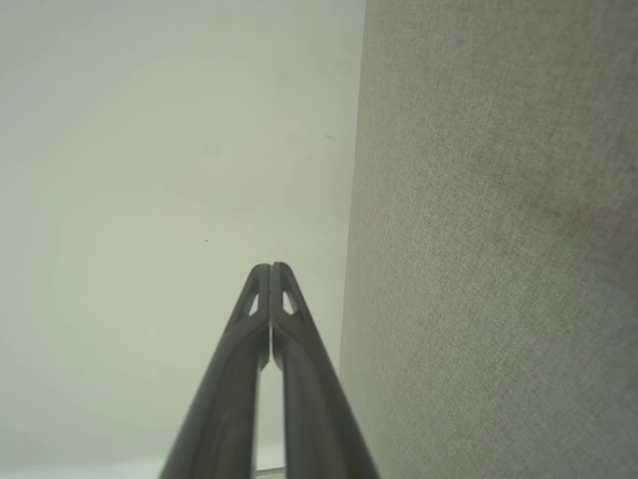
Query: What's the z-distance of the point at x=490, y=396 from the camera? (Unit: inches)
Result: 7.8 inches
Query: Distance of the point at x=498, y=172 from the lens? (Unit: inches)
Result: 7.4 inches
Query: distance from camera to the point at x=264, y=121? (Unit: inches)
Result: 19.2 inches
Query: Is the point at x=408, y=152 or the point at x=547, y=38 the nearer one?
Result: the point at x=547, y=38
Query: Can you tell if the point at x=487, y=163 is more than 15 inches away from the camera? (Y/N)
Result: N
Query: Work out how far the point at x=593, y=327 is from the camera's viewpoint. (Unit: inches)
Result: 5.5 inches
